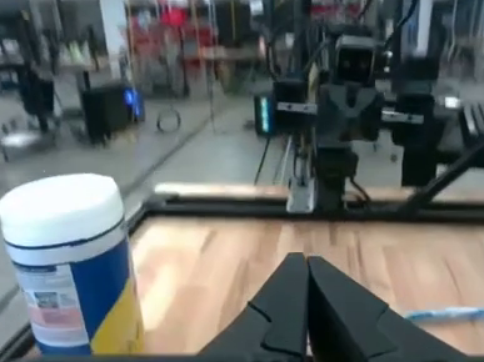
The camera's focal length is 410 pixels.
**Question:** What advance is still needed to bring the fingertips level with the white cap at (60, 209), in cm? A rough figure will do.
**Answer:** Still 23 cm.

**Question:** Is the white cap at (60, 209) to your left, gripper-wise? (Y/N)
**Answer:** Y

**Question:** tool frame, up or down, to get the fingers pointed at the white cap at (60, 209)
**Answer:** Move the gripper down.

